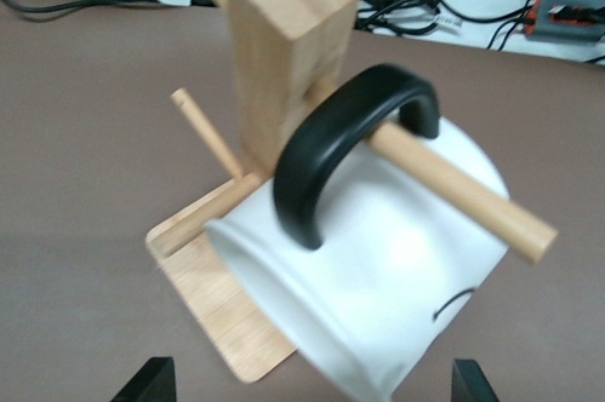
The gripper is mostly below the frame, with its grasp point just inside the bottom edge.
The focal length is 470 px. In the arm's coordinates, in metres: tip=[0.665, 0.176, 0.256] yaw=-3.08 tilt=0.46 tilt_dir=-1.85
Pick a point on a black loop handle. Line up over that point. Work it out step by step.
Black loop handle: at (381, 90)
Where the gripper would land: (285, 381)
Offset right in the image ≈ 0.012 m
Offset up in the image ≈ 0.075 m
Image right, in the arm's axes = (cos(yaw), sin(yaw)) = (cos(-3.08), sin(-3.08)) = (-0.998, -0.062)
Image up, in the arm's axes = (-sin(yaw), cos(yaw)) = (0.062, -0.998)
Move = offset right * image right + offset up * image up = 0.012 * (-0.998, -0.062) + 0.075 * (0.062, -0.998) = (-0.007, -0.076) m
New position = tip + move = (0.665, 0.176) + (-0.007, -0.076) = (0.658, 0.100) m
Length of the move = sqrt((-0.007)^2 + (-0.076)^2) = 0.076 m
Lined up before moving (within 0.02 m)? 0.076 >= 0.02, so no
